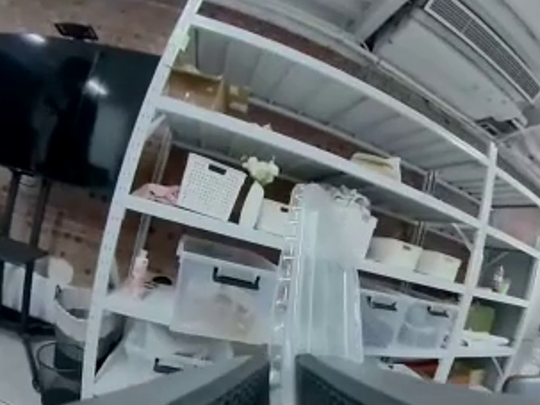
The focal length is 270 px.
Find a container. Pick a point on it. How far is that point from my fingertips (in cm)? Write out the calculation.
Where the fingertips would meet: pixel (290, 349), depth ~ 11.0 cm
Container: pixel (211, 186), depth ~ 106.5 cm
Ahead = object depth - fingertip depth = 106.5 - 11.0 = 95.5 cm
Right of the fingertips ~ -25.4 cm
Down from the fingertips ~ -21.3 cm
Straight-line distance = sqrt(ahead**2 + right**2 + down**2) = sqrt(95.5**2 + (-25.4)**2 + (-21.3)**2) = 101.1 cm
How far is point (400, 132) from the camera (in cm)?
154.3
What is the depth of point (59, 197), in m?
1.41
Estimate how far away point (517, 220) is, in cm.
252.1
